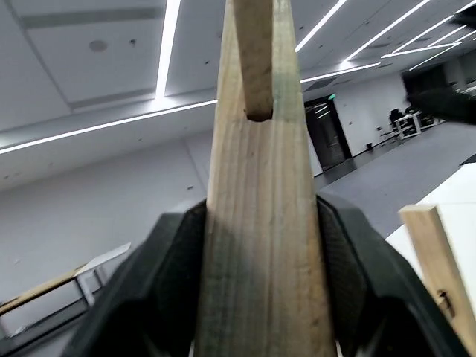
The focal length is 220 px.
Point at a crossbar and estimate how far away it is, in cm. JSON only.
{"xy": [253, 53], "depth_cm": 7.7}
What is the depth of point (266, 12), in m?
0.07
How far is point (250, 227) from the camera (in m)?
0.07
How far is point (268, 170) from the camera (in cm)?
8.4
